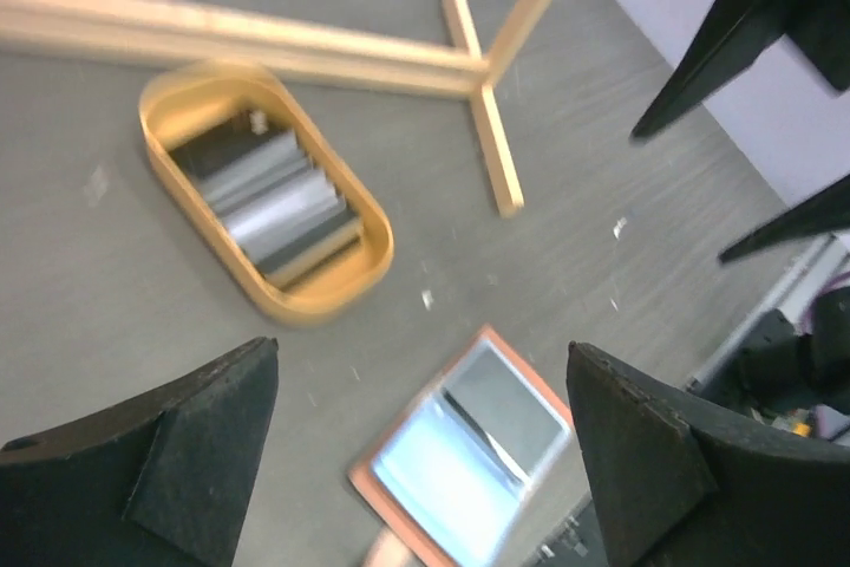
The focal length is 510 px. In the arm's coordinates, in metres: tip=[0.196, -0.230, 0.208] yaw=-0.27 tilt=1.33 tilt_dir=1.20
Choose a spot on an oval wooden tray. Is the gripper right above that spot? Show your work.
Oval wooden tray: at (191, 97)
Where the gripper would land: (301, 441)
Error right in the image ≈ -0.105 m
Error up in the image ≈ 0.226 m
Image right, in the arm's axes = (cos(yaw), sin(yaw)) = (cos(-0.27), sin(-0.27)) = (0.964, -0.267)
Image up, in the arm's axes = (-sin(yaw), cos(yaw)) = (0.267, 0.964)
Move = error right * image right + error up * image up = -0.105 * (0.964, -0.267) + 0.226 * (0.267, 0.964) = (-0.041, 0.246) m
Goal = tip + move = (0.196, -0.230) + (-0.041, 0.246) = (0.155, 0.016) m
Length of the move = sqrt((-0.041)^2 + 0.246^2) = 0.249 m
Lined up (within 0.02 m)? 0.249 >= 0.02, so no
